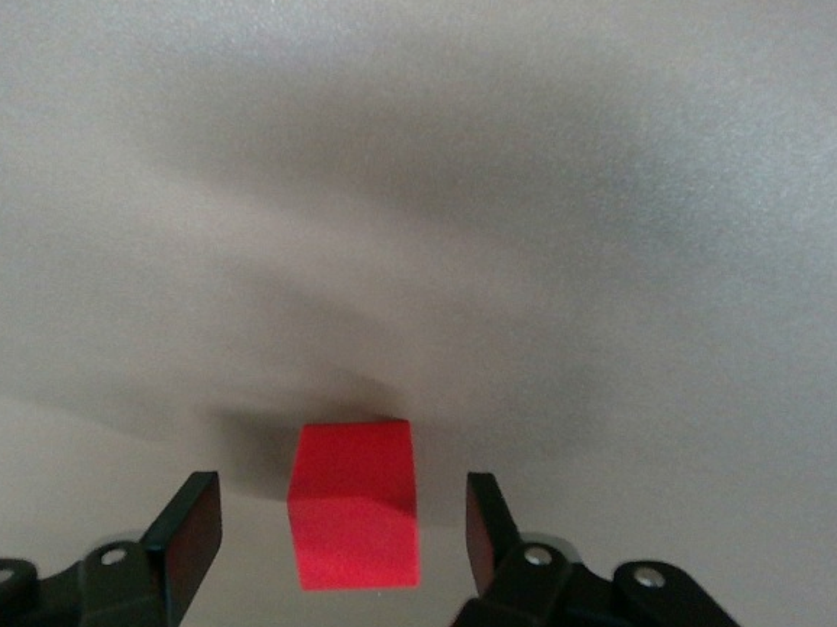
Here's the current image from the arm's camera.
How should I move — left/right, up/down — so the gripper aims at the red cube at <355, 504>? right: 5 millimeters, up: 13 millimeters
